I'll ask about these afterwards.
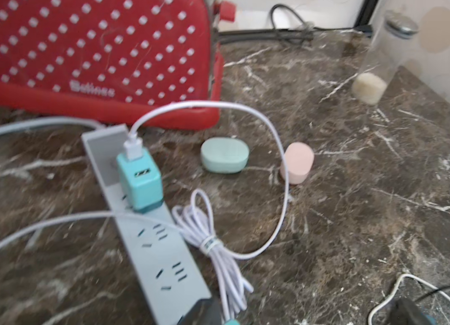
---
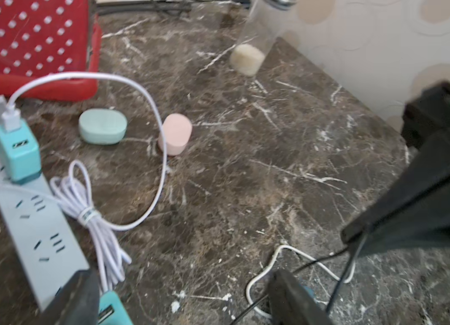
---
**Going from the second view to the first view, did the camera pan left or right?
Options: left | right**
left

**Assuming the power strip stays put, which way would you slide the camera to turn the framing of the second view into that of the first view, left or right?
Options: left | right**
left

